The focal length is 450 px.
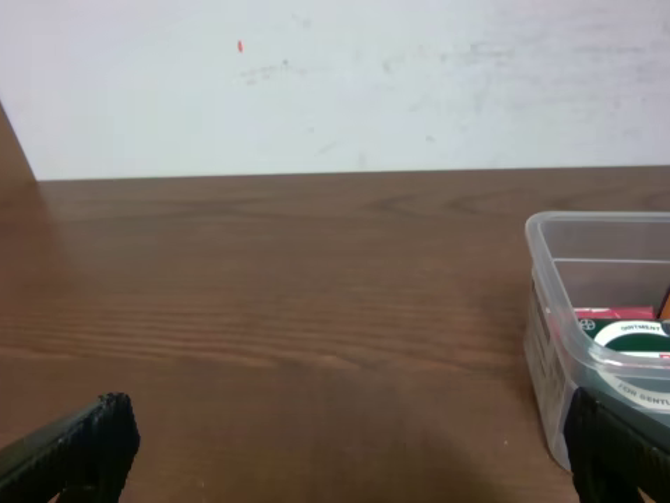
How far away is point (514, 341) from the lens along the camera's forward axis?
1.089 ft

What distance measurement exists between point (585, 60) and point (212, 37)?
1.431 feet

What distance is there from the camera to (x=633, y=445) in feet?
0.238

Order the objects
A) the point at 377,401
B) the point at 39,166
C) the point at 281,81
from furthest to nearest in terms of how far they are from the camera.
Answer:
the point at 39,166
the point at 281,81
the point at 377,401

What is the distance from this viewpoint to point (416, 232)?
47.4 centimetres

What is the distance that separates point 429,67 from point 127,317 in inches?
16.69

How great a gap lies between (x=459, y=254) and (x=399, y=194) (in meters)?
0.144

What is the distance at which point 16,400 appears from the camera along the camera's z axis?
32.2 cm

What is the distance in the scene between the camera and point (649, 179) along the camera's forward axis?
531 millimetres

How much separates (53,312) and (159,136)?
1.004 feet

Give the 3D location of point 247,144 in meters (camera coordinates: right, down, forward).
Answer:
(-0.118, -0.145, 0.618)

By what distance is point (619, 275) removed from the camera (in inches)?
11.53

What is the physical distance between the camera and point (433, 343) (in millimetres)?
338

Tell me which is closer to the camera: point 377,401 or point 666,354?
point 666,354

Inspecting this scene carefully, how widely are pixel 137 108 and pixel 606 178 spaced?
1.993 feet

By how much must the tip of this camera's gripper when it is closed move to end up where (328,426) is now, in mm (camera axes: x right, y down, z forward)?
(-4, 76, 188)

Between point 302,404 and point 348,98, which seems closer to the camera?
point 302,404

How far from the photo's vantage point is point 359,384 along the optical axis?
0.310 metres

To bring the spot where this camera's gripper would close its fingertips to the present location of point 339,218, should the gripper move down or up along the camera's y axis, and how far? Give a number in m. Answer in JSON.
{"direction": "up", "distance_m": 0.071}

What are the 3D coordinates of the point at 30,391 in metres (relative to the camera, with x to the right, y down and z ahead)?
(-0.222, 0.102, 0.329)

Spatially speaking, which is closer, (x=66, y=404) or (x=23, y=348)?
(x=66, y=404)

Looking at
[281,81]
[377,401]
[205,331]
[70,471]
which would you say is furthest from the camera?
[281,81]

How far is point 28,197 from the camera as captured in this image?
0.640m

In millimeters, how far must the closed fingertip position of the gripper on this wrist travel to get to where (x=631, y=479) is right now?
54

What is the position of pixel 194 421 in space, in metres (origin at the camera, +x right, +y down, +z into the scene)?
(-0.091, 0.110, 0.295)

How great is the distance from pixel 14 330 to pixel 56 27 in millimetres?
394

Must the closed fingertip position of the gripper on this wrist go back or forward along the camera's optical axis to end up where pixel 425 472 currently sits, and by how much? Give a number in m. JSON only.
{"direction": "forward", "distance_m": 0.157}
